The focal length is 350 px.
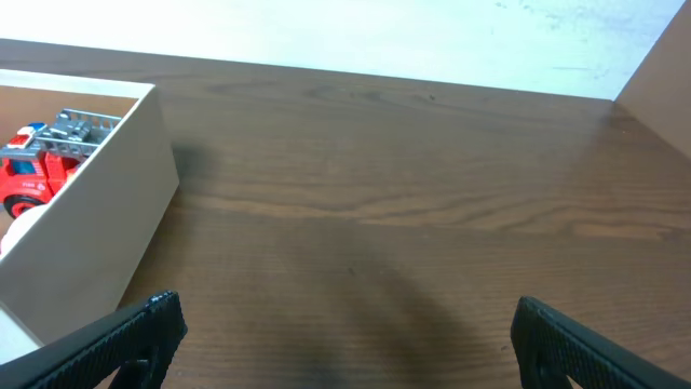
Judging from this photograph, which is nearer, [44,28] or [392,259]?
[392,259]

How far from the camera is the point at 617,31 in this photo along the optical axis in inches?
22.00

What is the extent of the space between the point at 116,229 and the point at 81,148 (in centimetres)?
6.9

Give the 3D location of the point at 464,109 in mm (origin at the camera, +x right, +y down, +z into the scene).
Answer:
(187, -128, 535)

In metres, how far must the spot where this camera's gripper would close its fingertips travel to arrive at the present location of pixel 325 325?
0.166

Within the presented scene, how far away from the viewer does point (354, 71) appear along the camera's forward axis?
592 mm

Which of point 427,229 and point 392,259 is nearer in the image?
point 392,259

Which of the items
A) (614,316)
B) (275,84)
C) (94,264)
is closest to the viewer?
(94,264)

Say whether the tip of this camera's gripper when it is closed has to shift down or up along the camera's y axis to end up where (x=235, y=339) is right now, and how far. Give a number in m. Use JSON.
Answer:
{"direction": "down", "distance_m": 0.063}

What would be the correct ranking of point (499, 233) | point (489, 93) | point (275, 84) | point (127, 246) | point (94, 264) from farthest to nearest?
point (489, 93) > point (275, 84) > point (499, 233) > point (127, 246) > point (94, 264)

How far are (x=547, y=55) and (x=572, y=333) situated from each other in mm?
645

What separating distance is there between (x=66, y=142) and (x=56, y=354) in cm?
24.3

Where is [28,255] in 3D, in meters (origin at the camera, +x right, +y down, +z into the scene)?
(-0.144, 0.029, 0.159)

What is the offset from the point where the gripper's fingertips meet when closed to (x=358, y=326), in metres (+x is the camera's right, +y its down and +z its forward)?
(0.012, 0.061, 0.157)

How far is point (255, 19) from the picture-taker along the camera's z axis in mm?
531

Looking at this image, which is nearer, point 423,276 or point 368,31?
point 423,276

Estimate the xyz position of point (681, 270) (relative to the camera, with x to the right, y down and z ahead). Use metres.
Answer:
(0.323, 0.074, 0.331)

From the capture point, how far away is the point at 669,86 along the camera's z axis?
1.779 feet

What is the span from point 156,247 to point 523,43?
0.602 m

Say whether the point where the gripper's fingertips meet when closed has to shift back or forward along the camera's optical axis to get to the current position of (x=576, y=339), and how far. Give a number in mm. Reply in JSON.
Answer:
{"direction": "back", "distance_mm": 25}

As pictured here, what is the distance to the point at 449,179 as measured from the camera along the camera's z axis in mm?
396

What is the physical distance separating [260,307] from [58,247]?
127 millimetres

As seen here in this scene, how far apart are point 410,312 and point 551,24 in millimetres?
533

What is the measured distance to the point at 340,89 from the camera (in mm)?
537

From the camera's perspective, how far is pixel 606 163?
464 mm

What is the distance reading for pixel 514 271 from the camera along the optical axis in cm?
30.6

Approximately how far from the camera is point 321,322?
0.250 meters
